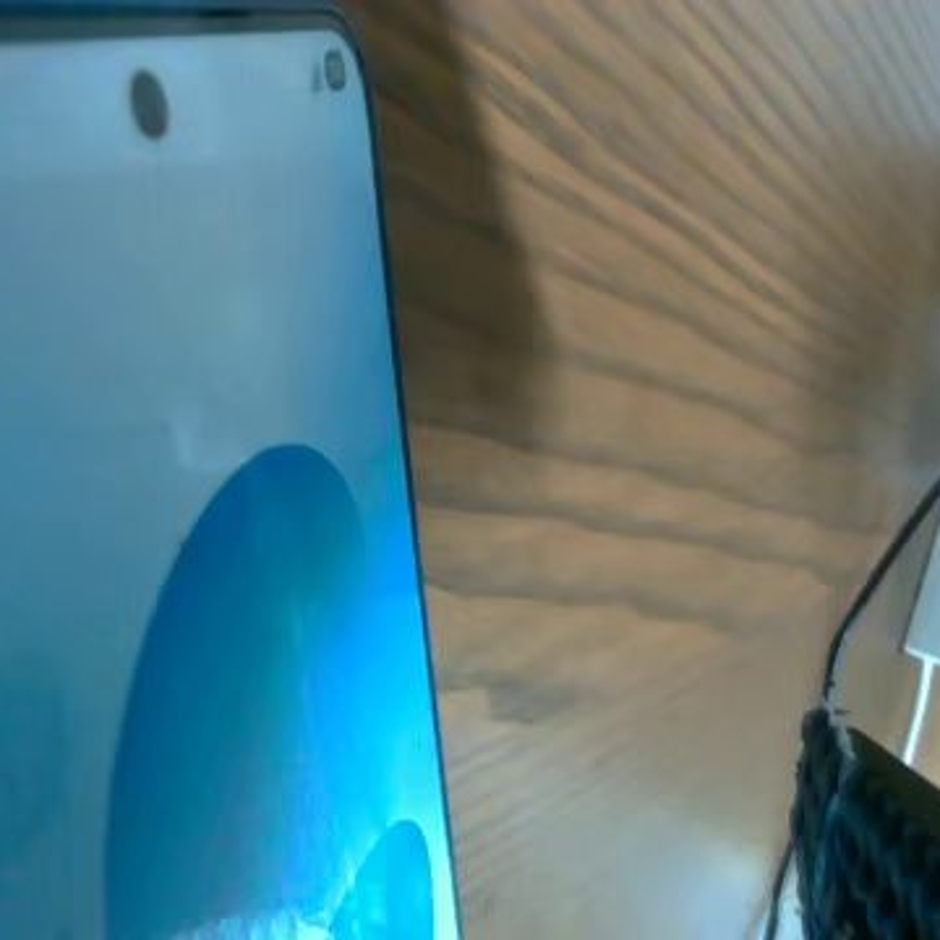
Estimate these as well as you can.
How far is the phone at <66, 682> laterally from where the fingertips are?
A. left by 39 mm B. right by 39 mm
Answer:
A
